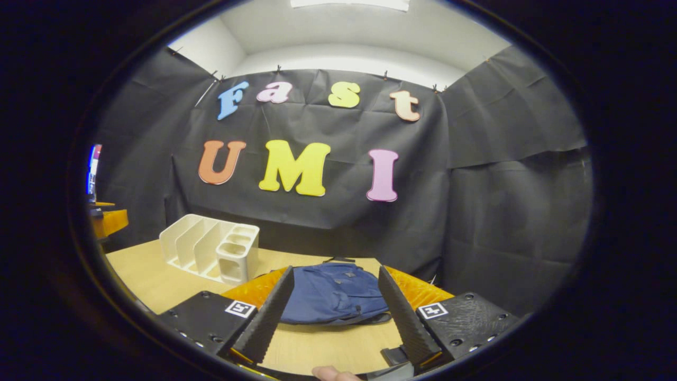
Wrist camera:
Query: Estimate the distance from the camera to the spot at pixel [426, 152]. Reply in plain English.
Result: In camera coordinates, the spot at pixel [426, 152] has a depth of 0.843 metres.
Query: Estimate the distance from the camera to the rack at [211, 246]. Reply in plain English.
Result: In camera coordinates, the rack at [211, 246] has a depth of 0.506 metres.
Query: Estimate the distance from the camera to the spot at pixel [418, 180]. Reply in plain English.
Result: In camera coordinates, the spot at pixel [418, 180] has a depth of 0.860 metres.
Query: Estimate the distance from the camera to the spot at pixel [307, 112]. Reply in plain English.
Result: In camera coordinates, the spot at pixel [307, 112] has a depth of 0.842 metres.
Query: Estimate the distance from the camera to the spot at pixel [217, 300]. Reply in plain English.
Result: In camera coordinates, the spot at pixel [217, 300] has a depth of 0.056 metres.
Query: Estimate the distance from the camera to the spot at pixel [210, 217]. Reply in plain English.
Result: In camera coordinates, the spot at pixel [210, 217] has a depth of 0.801 metres.
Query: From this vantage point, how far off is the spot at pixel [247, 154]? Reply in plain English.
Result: The spot at pixel [247, 154] has a depth from the camera of 0.820 metres.
